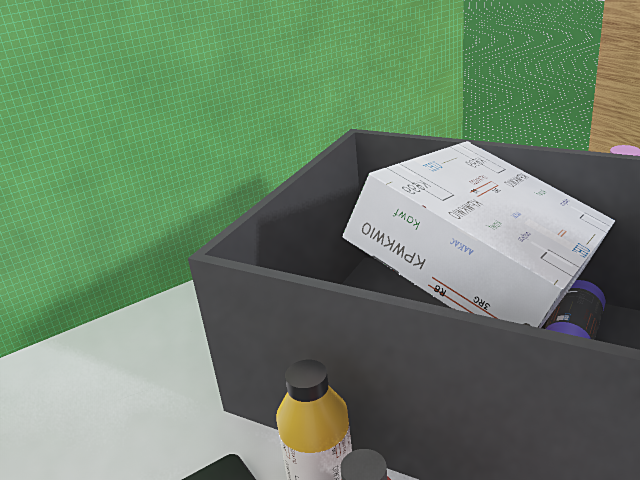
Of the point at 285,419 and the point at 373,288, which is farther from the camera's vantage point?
the point at 373,288

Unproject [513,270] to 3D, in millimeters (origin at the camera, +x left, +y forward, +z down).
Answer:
(-137, 464, 22)

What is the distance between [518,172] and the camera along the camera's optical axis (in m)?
0.655

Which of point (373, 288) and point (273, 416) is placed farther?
point (373, 288)

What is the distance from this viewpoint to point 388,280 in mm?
779

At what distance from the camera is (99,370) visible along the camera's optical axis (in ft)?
2.274

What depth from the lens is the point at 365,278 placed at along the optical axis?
0.788 meters

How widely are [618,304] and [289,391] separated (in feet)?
1.336

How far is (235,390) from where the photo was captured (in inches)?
23.46

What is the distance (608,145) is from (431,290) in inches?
32.60

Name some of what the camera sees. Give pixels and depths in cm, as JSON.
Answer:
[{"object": "bottle", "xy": [312, 424], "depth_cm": 46.3}]

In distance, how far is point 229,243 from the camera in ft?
1.867

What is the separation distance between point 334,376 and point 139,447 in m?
0.204

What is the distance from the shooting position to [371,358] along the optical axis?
490 millimetres

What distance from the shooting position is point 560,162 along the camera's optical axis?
2.126ft

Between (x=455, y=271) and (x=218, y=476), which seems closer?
(x=455, y=271)

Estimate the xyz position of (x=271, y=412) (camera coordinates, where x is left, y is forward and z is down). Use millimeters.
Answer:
(43, 585, 154)

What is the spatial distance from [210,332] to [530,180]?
13.40 inches
